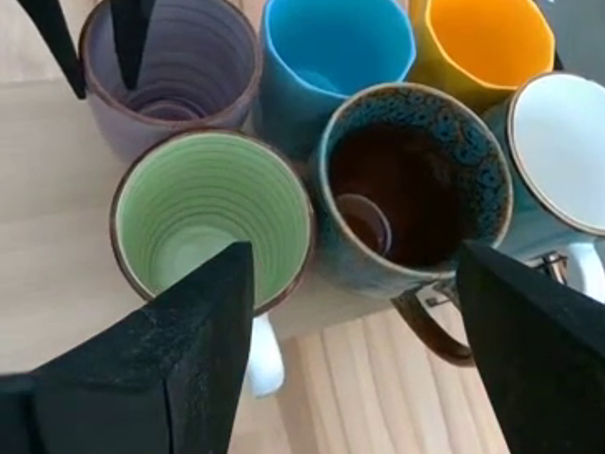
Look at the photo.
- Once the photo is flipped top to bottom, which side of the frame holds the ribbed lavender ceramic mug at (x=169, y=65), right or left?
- Left
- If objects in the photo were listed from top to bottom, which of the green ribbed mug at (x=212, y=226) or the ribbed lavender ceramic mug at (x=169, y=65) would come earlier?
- The ribbed lavender ceramic mug
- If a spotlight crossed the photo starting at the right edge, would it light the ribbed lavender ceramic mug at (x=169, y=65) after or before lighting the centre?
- After
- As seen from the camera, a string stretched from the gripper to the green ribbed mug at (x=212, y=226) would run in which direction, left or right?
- Left
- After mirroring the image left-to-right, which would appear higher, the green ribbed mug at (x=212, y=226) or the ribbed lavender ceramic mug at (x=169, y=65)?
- The ribbed lavender ceramic mug
